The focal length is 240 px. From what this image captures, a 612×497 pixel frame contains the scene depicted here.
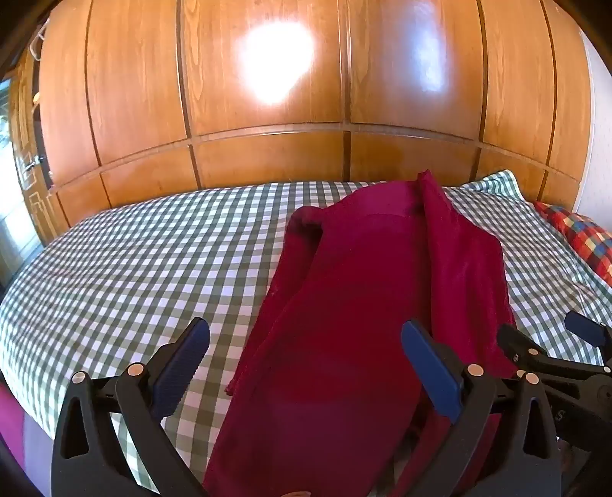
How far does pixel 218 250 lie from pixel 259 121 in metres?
0.340

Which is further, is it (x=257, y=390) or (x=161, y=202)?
(x=161, y=202)

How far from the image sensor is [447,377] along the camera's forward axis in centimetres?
6.1

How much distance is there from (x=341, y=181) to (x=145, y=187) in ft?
1.850

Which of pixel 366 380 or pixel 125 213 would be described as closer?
pixel 366 380

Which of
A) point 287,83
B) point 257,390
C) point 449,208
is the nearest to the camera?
point 257,390

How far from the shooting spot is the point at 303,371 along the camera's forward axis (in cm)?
15.9

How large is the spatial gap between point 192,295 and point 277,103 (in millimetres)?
443

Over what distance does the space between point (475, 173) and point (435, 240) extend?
0.482 metres

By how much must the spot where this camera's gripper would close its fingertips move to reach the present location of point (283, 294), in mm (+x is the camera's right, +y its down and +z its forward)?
(-21, 6, 108)

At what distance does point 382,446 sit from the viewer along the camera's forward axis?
0.114 m

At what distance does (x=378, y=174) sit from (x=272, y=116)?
297mm

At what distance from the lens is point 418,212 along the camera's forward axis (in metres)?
0.304

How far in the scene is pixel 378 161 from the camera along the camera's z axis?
52.6 centimetres

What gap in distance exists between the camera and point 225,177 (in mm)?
553

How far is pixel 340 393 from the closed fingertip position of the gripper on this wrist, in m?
0.071

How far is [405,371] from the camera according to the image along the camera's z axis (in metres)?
0.152

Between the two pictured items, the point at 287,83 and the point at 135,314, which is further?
the point at 287,83

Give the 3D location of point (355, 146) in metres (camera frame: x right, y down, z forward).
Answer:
(0.122, -0.258, 0.508)

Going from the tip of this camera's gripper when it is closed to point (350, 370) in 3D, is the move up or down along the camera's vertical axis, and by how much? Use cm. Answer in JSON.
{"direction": "down", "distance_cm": 5.2}

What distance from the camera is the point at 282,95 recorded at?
17.20 inches

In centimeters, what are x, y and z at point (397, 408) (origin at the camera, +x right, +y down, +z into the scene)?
(6.7, 11.1, 13.3)

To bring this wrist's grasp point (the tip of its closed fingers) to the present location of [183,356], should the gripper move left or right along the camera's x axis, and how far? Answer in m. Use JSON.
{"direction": "left", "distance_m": 0.046}

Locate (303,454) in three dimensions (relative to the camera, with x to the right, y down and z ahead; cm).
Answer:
(-0.1, 13.4, 11.4)

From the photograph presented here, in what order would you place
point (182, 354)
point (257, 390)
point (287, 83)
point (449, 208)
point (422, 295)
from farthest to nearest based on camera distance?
point (287, 83) > point (449, 208) > point (422, 295) > point (257, 390) > point (182, 354)

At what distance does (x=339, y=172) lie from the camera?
0.549 meters

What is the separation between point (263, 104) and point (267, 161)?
143 millimetres
